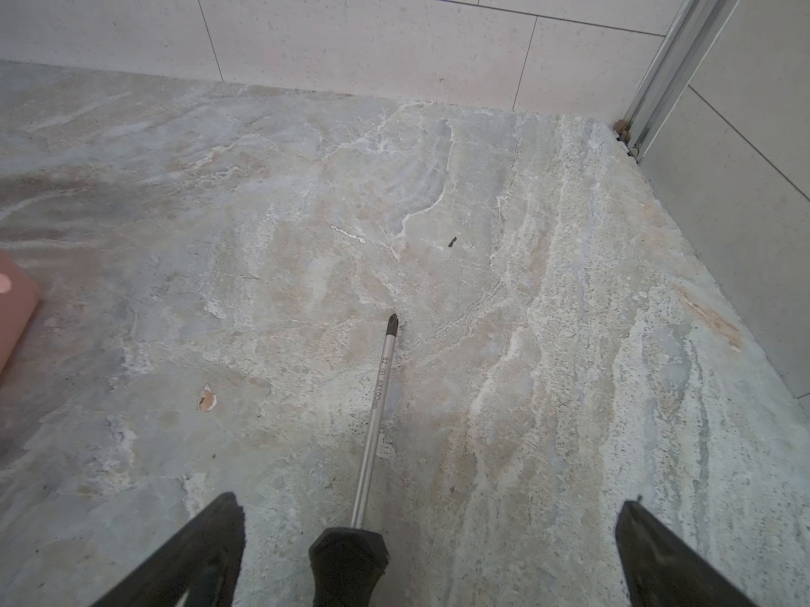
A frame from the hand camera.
Given the gripper's current pointing direction, how far ahead of the fingertips is the screwdriver @ column 375, row 410?
(A) 126 millimetres
(B) 69 millimetres
B
left or right to line up w/ the screwdriver @ column 375, row 410?
(A) left
(B) right
A
